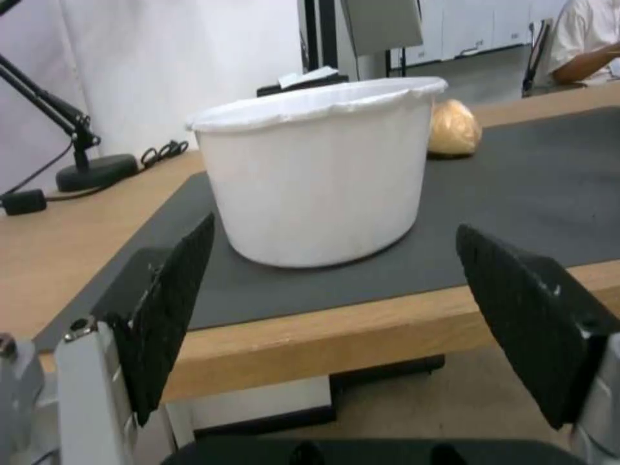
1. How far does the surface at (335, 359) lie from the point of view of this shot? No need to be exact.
8 inches
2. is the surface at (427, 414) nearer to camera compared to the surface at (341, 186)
nope
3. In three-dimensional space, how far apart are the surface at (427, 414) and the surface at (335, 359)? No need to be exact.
40 inches
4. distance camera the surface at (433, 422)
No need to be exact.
41 inches
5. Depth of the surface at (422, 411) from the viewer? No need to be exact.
42 inches
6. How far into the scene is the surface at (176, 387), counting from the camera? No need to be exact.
8 inches
